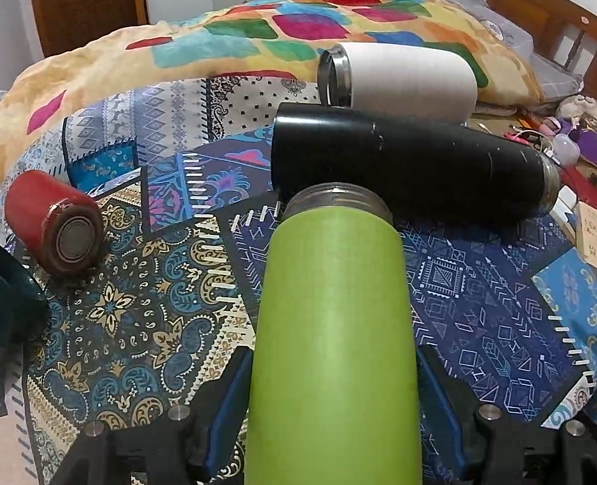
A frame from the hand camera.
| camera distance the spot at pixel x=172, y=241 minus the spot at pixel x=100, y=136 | -14.8 cm. |
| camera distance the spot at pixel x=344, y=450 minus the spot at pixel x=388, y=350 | -2.0 cm. |
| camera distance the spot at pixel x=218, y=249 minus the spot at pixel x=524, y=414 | 7.7 cm. |
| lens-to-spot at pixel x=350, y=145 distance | 16.9 cm. |
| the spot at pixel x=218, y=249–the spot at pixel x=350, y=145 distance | 10.3 cm. |
